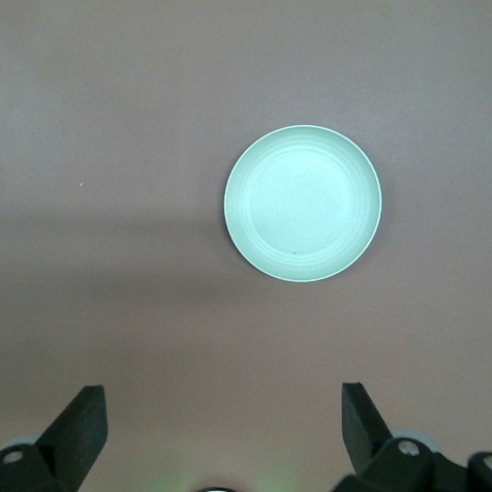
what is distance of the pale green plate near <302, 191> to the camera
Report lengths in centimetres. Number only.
58.8
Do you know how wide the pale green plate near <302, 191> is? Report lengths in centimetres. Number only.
22.5
